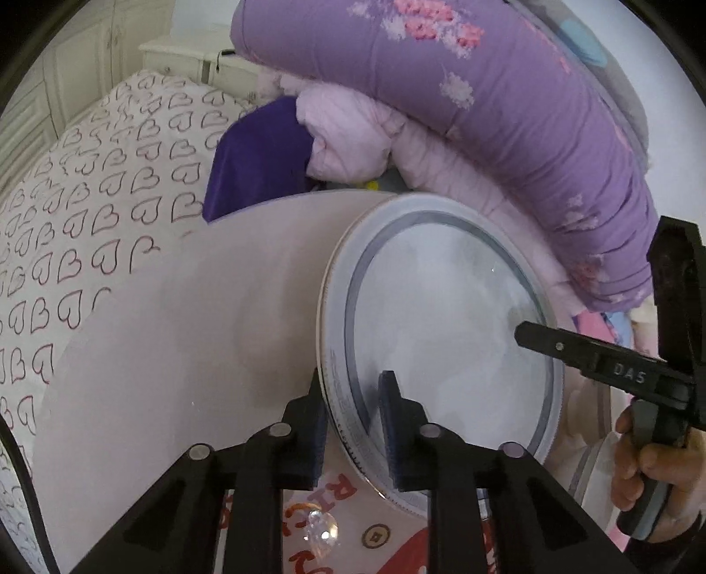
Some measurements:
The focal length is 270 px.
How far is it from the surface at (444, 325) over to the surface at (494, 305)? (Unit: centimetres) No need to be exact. They're about 5 cm apart.
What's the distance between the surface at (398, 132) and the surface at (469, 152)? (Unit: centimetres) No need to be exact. Somewhere around 9 cm.
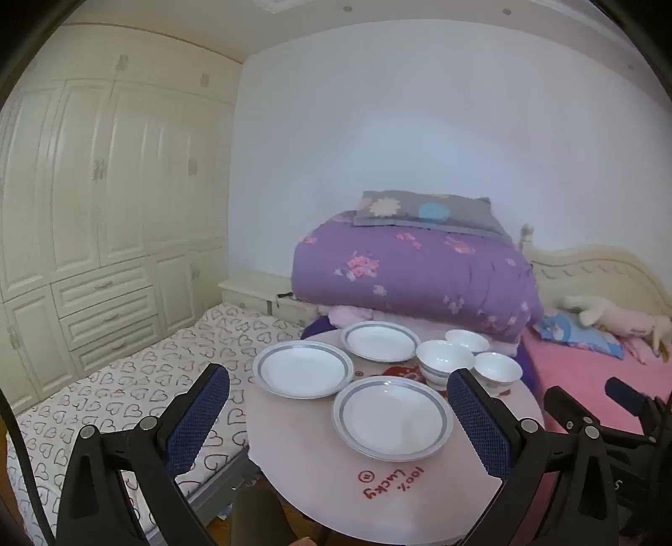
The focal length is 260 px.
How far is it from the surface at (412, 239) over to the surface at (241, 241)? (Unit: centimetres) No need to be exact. They're about 165 cm apart.
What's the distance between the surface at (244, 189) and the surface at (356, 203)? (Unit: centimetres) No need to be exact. Somewhere around 102 cm.
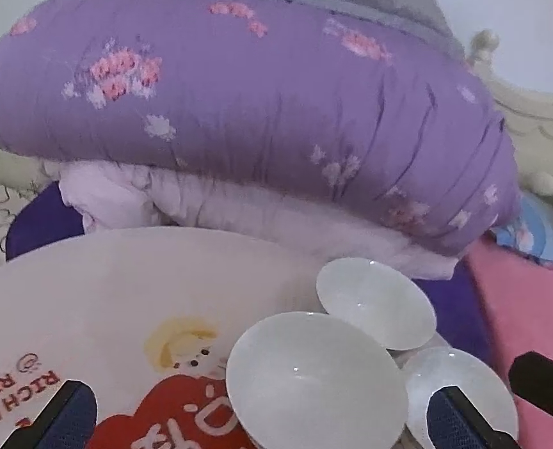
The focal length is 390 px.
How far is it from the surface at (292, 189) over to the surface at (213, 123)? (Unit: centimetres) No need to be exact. They're about 17 cm apart.
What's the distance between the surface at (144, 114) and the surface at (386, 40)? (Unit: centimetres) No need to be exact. Somewhere around 46 cm.
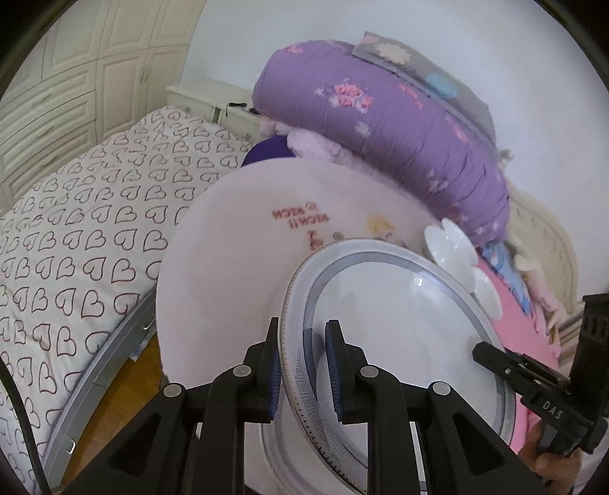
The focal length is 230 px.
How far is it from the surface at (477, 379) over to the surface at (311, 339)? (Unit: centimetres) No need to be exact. They're about 16 cm apart.
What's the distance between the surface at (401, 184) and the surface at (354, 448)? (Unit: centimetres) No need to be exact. Somewhere around 81 cm.
